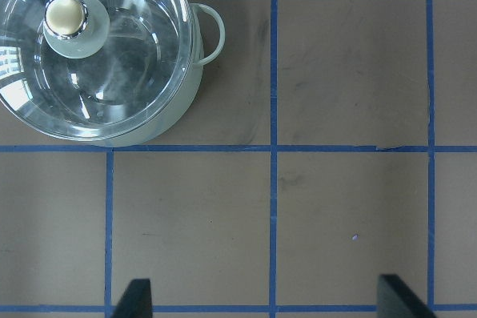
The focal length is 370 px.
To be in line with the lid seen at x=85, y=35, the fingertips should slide 161 mm to the left.
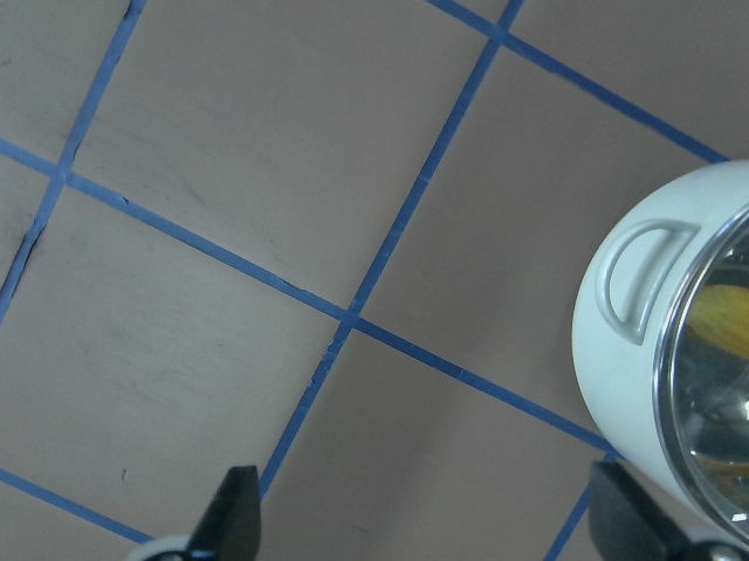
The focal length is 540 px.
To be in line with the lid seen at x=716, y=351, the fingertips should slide 225 mm to the right.
